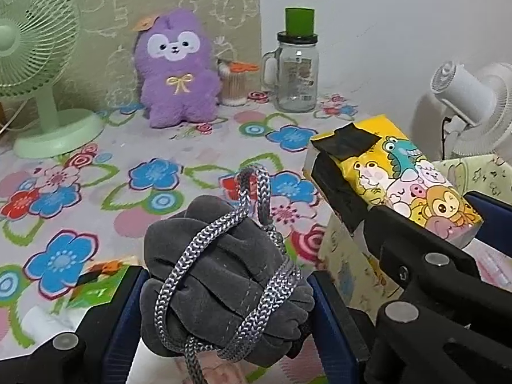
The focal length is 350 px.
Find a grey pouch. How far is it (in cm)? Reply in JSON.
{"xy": [226, 280], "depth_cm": 10.1}
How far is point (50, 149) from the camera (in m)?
0.530
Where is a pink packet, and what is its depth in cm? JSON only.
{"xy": [226, 376], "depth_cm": 22.0}
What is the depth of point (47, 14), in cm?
39.1
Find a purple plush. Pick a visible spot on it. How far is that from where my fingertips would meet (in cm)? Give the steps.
Where the fingertips would meet: pixel (224, 275), depth ≈ 13.1 cm
Purple plush: pixel (181, 84), depth ≈ 57.1 cm
Forward = object depth - fingertip depth = 57.1 - 13.1 = 44.0 cm
Right of the fingertips ≈ -7.3 cm
Down from the fingertips ≈ -20.1 cm
Total distance = √(forward² + right² + down²) = √(44.0² + (-7.3)² + (-20.1)²) = 48.9 cm
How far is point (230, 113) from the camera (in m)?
0.636
